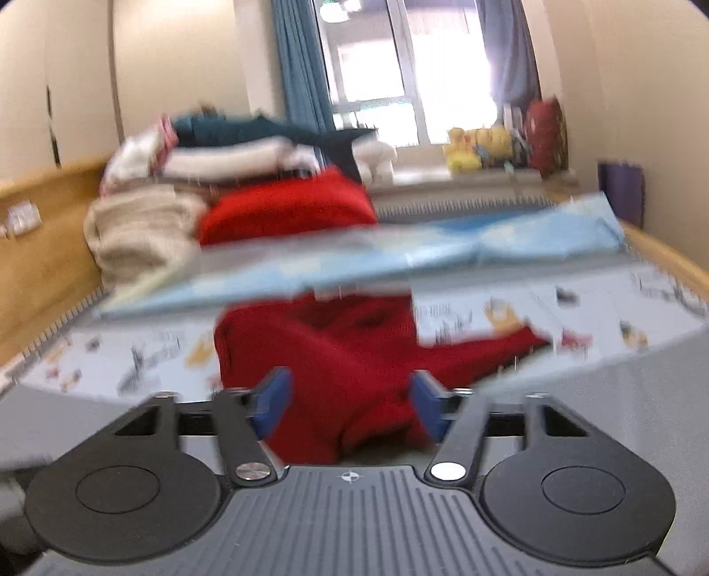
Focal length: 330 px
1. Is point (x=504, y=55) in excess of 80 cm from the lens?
yes
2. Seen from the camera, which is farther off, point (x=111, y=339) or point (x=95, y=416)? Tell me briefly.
The more distant is point (x=111, y=339).
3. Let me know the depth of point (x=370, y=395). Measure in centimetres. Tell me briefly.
I'd estimate 36.3 cm.
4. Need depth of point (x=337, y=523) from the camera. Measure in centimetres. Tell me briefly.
4.5 cm from the camera.
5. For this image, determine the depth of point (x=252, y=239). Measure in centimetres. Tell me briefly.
96.4 cm or so.
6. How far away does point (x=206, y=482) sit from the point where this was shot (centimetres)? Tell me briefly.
5.1 cm, roughly.
